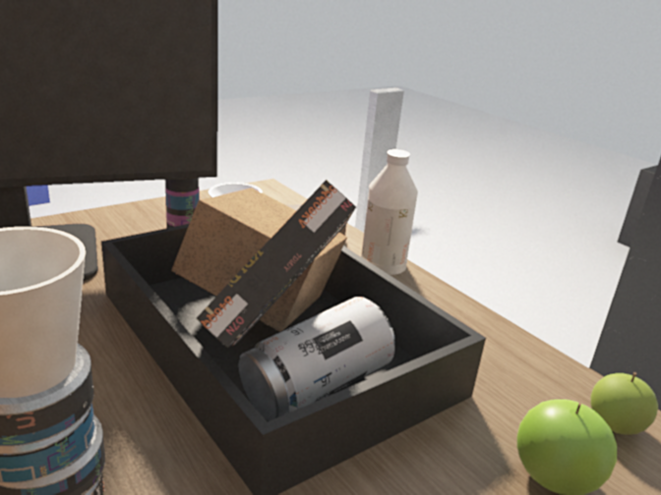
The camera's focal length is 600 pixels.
Which is nearer in depth, the monitor at (41, 101) or the cup at (15, 323)?
cup
Which is nearer in depth, pixel (279, 191) or the jar at (316, 357)?
jar at (316, 357)
Which is nearer in depth, the box at (277, 264) or pixel (166, 163)?
box at (277, 264)
Which is nearer in depth, pixel (37, 27) or pixel (421, 435)?
pixel (421, 435)
Which is nearer in depth, pixel (145, 128) or pixel (262, 214)?
pixel (262, 214)
So how far away from us is pixel (29, 84) in this picture? Report lengths in centimetres.
72.7
Please estimate how far the jar at (316, 357) lies from the monitor at (41, 101). Report lengths in centimetres.
48.2
